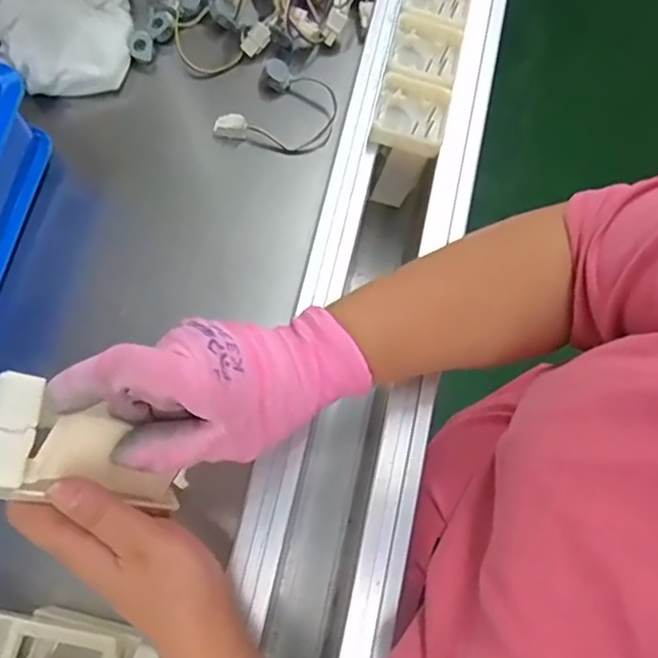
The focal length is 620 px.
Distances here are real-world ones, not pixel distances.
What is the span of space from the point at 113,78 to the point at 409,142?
1.060 ft

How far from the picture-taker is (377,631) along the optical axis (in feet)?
1.210

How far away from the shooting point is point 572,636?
22.0 cm

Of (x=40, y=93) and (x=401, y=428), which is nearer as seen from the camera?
(x=401, y=428)

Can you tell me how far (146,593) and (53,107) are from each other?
497 millimetres

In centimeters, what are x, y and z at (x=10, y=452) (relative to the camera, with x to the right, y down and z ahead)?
(-13.6, 5.3, 26.4)

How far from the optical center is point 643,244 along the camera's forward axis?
0.286m

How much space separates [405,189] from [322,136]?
138 millimetres

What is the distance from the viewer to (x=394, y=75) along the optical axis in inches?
17.89

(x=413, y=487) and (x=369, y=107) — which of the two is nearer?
(x=413, y=487)

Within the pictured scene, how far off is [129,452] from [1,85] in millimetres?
366

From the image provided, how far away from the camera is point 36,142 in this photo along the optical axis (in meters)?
0.566

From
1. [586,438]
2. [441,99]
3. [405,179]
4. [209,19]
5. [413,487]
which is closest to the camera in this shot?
[586,438]

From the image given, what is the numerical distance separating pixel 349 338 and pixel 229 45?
1.474 ft

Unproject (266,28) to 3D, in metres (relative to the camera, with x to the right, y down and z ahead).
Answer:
(-0.063, -0.303, 0.624)

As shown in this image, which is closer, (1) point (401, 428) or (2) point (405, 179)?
(1) point (401, 428)

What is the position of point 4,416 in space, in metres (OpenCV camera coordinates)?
(-0.139, 0.037, 0.265)

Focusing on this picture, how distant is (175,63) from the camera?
2.109 feet

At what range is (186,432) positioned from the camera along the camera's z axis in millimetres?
297

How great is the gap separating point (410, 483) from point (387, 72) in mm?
294

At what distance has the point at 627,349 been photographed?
0.875ft

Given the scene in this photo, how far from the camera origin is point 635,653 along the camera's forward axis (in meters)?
0.202

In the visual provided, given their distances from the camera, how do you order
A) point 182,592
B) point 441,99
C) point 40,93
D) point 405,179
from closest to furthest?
1. point 182,592
2. point 441,99
3. point 405,179
4. point 40,93
